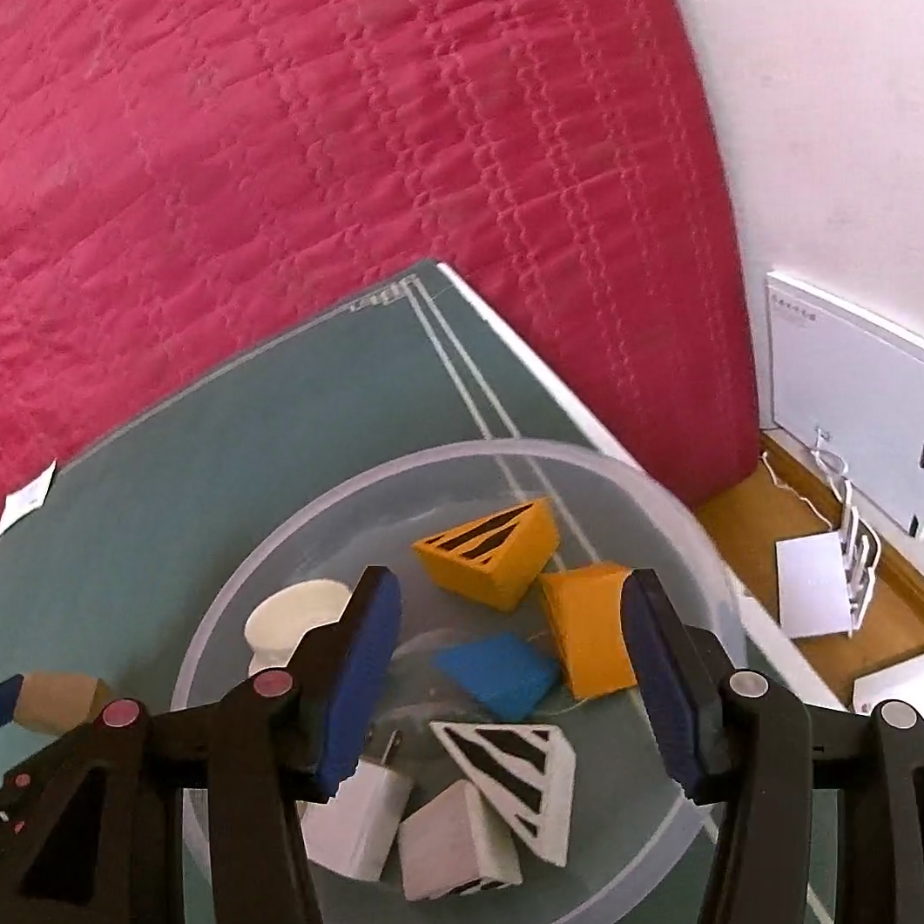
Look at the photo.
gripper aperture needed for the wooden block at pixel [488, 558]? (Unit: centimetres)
5.5 centimetres.

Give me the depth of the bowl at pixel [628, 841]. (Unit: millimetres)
127 millimetres.

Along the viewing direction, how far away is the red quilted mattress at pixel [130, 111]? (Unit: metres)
0.465 metres.

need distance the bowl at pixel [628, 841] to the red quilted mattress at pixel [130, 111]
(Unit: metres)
0.827 metres.

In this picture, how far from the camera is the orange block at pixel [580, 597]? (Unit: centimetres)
17.6 centimetres.

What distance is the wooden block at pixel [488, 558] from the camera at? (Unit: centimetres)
20.1 centimetres.

